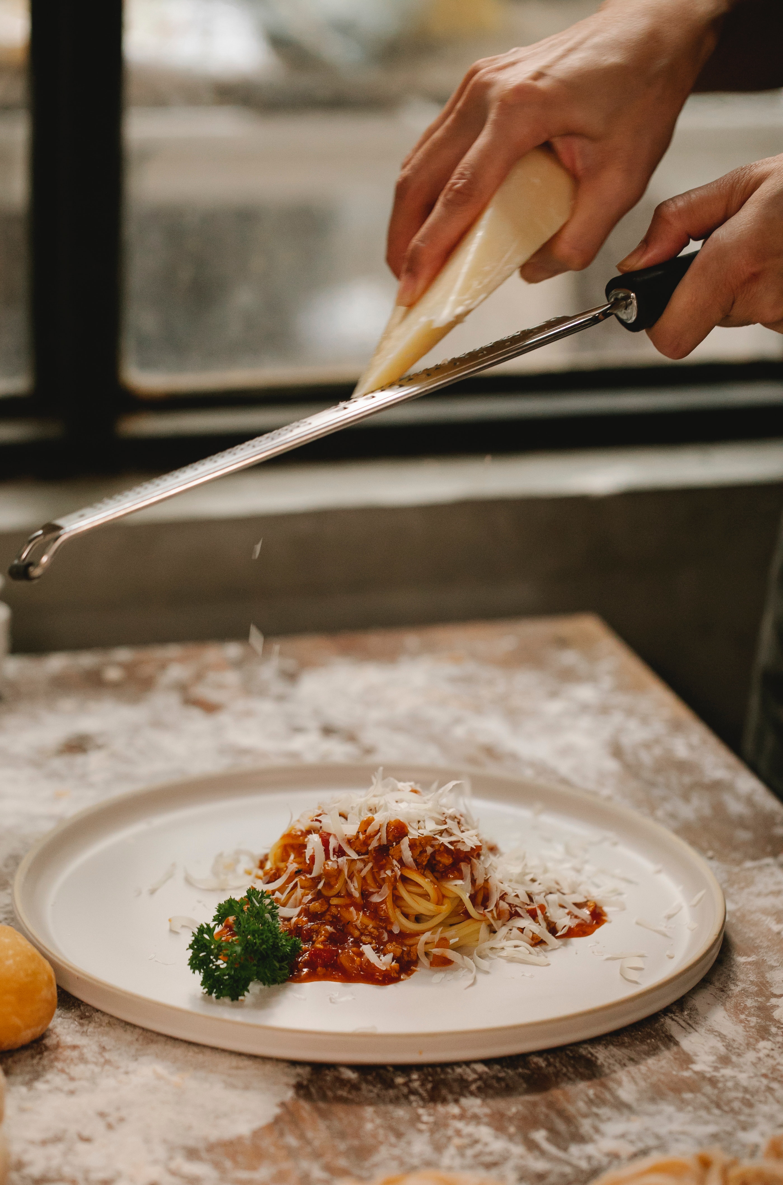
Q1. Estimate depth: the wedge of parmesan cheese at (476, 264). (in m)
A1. 0.701

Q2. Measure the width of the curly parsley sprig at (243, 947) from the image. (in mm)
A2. 35

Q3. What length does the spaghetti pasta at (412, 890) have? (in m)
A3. 0.131

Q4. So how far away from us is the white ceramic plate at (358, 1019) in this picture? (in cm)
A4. 63.1

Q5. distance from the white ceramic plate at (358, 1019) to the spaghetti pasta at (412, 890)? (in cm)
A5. 6.3

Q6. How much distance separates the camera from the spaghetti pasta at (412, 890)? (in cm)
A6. 67.8

